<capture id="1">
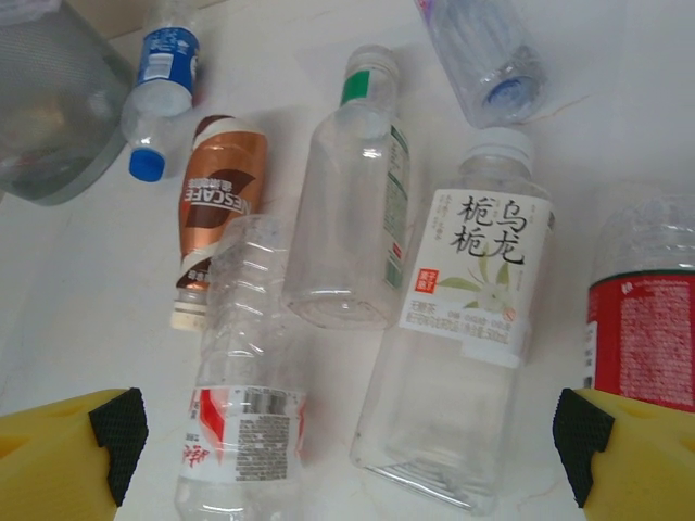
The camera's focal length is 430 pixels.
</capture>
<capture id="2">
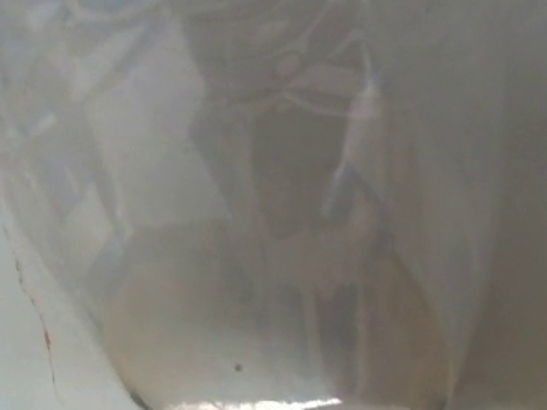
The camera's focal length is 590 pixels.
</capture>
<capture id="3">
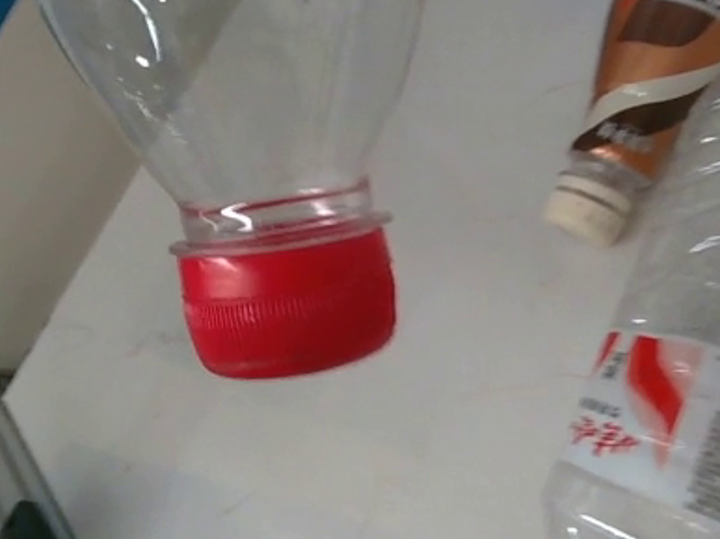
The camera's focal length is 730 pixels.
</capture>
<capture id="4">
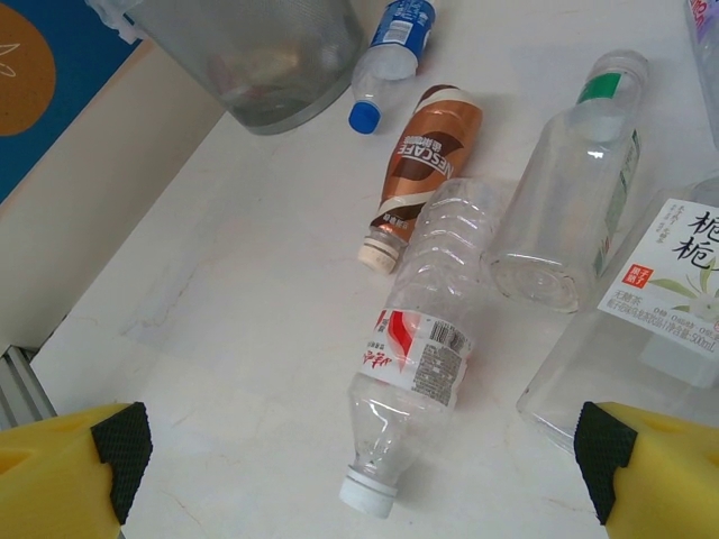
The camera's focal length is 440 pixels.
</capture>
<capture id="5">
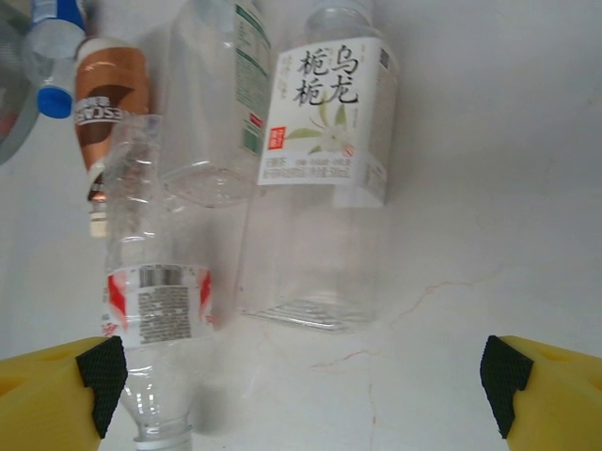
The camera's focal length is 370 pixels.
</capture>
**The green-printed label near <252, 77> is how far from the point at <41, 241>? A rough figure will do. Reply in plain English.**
Best guess: 32 cm.

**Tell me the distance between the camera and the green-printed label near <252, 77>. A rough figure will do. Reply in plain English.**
I'd say 23 cm.

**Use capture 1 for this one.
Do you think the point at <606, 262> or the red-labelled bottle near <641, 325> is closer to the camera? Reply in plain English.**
The red-labelled bottle near <641, 325> is nearer.

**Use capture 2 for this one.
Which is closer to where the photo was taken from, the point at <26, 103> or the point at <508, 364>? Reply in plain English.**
It looks like the point at <508, 364> is nearer.

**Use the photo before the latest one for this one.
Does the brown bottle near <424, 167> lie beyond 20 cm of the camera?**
Yes.

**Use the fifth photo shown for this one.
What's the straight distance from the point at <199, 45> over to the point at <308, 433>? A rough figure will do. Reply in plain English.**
Around 24 cm, point to point.

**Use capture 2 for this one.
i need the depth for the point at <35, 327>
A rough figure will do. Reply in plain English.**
Estimated at 13 cm.

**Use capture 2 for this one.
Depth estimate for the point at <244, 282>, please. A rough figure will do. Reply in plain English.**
Estimated at 11 cm.

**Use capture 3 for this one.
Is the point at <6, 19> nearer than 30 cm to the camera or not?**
No.

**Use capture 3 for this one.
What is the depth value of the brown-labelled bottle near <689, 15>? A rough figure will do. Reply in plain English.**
Its depth is about 28 cm.

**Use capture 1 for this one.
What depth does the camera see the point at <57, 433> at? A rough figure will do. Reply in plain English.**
It's 7 cm away.

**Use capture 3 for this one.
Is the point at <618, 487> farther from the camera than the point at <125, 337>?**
No.

